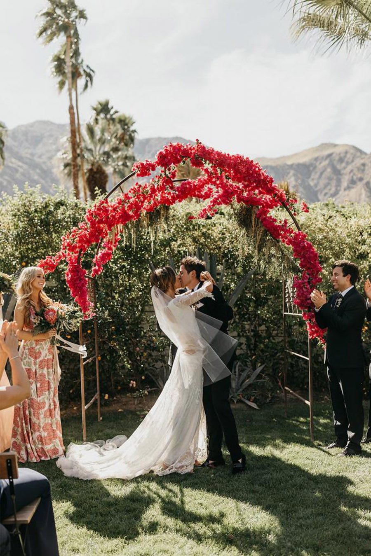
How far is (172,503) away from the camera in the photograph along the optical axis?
4039mm

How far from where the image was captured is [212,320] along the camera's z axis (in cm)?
489

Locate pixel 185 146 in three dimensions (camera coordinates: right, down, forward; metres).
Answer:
(0.00, -1.56, 5.69)

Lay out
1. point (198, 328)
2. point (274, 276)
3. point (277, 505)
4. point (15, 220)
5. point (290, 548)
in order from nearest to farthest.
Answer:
point (290, 548) → point (277, 505) → point (198, 328) → point (274, 276) → point (15, 220)

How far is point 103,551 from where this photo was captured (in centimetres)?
329

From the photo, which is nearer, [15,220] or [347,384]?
[347,384]

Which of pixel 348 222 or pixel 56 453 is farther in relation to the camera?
pixel 348 222

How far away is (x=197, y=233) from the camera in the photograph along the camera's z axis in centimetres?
811

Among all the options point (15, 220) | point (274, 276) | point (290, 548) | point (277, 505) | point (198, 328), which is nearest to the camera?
point (290, 548)

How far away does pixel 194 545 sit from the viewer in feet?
11.0

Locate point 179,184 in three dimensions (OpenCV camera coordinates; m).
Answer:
(-0.08, -1.25, 6.46)

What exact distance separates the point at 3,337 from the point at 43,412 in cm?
278

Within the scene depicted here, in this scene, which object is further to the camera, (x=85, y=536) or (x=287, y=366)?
(x=287, y=366)

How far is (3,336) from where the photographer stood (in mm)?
2818

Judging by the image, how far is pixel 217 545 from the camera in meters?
3.34

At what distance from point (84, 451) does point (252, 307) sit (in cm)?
364

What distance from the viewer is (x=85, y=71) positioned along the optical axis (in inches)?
1009

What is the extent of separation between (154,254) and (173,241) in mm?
418

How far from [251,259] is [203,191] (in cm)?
188

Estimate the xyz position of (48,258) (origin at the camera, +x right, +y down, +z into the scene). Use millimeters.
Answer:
(-1698, -248, 5988)

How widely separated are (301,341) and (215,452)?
3.49 metres

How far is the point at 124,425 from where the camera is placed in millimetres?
6449

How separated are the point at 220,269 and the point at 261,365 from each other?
169 cm
